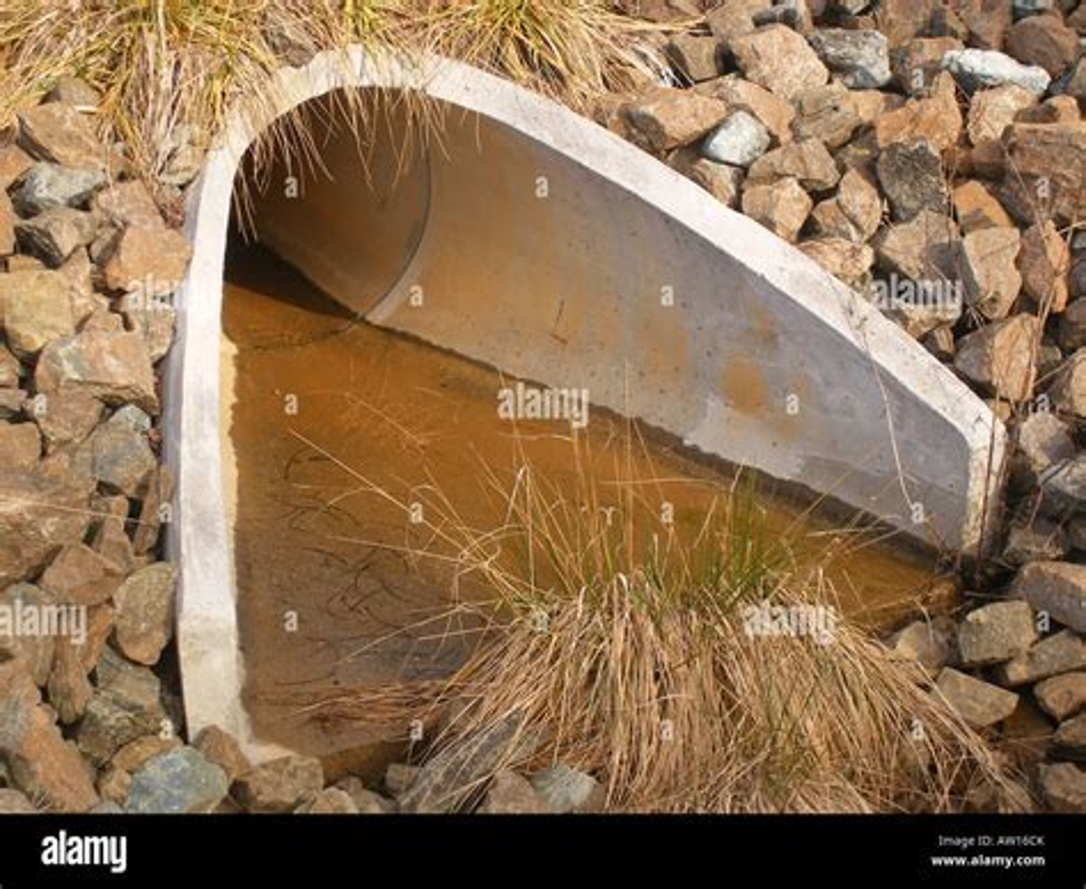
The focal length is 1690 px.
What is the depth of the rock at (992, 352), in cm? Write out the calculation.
Endpoints: (1011, 315), (1011, 403)
Actual span ≈ 27.4 cm
Apparent span = 403 - 315 = 88 px
Distance = focal length × actual span / apparent span = 1690 × 27.4 / 88 = 526.2 cm
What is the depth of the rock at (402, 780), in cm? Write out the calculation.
Endpoints: (383, 776), (417, 776)
Actual span ≈ 8.3 cm
Apparent span = 417 - 383 = 34 px
Distance = focal length × actual span / apparent span = 1690 × 8.3 / 34 = 412.6 cm
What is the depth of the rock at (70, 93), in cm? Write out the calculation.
Endpoints: (48, 91), (99, 105)
Actual span ≈ 16.6 cm
Apparent span = √((99 - 48)² + (105 - 91)²) = 53 px
Distance = focal length × actual span / apparent span = 1690 × 16.6 / 53 = 529.3 cm
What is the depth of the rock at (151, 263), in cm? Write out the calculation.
Endpoints: (105, 258), (189, 258)
Actual span ≈ 24.9 cm
Apparent span = 189 - 105 = 84 px
Distance = focal length × actual span / apparent span = 1690 × 24.9 / 84 = 501.0 cm
